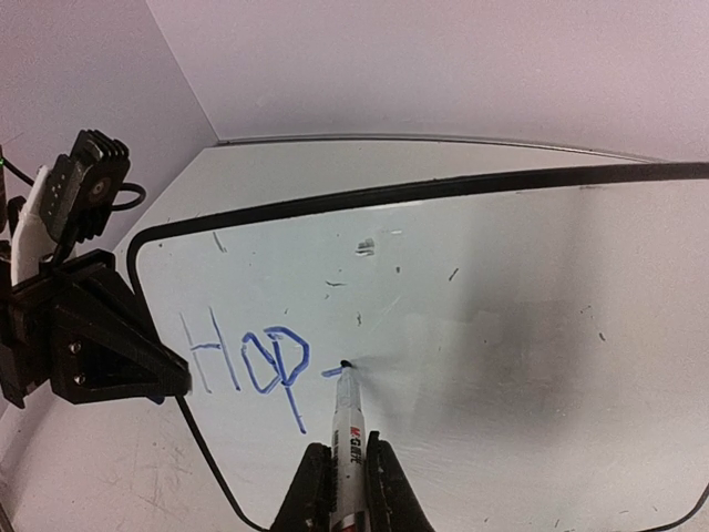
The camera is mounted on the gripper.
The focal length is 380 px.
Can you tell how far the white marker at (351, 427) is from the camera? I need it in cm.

10.2 cm

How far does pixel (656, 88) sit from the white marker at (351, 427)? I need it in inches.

19.7 in

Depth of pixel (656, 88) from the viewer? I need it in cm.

31.6 cm

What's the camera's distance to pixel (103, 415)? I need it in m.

0.350 m

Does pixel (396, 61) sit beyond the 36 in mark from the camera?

no

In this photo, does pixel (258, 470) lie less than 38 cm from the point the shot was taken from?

yes

